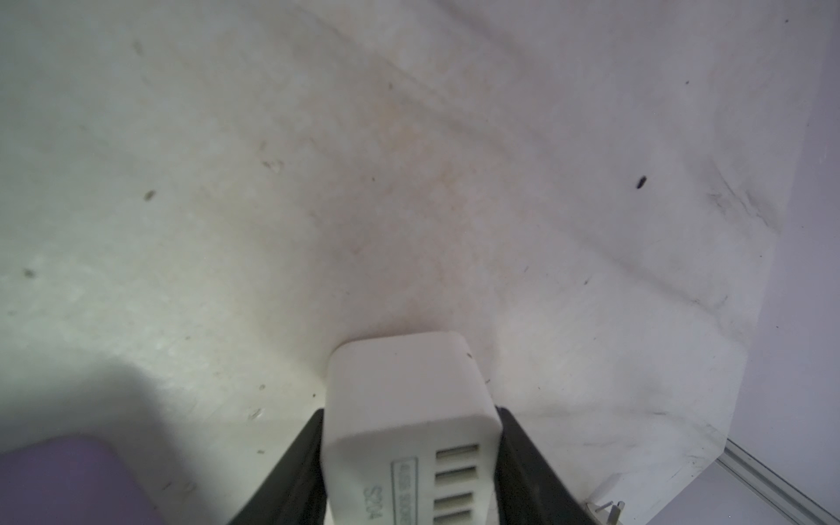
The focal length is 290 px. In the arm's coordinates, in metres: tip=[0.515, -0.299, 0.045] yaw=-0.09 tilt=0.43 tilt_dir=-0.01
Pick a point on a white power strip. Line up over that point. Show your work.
White power strip: pixel (409, 386)
Going straight down, the gripper lands at: (415, 425)
Error right in the image ≈ -0.003 m
Error up in the image ≈ 0.021 m
Image right, in the arm's axes = (cos(yaw), sin(yaw)) = (cos(-0.09), sin(-0.09)) = (0.996, -0.090)
Image up, in the arm's axes = (-sin(yaw), cos(yaw)) = (0.090, 0.996)
Move = error right · image right + error up · image up = -0.003 · (0.996, -0.090) + 0.021 · (0.090, 0.996) = (-0.001, 0.021) m
New position = tip + move = (0.515, -0.299) + (-0.001, 0.021) = (0.514, -0.278) m
Length of the move = √((-0.001)² + 0.021²) = 0.021 m
Lined up before moving (within 0.02 m)? 0.021 ≥ 0.02, so no
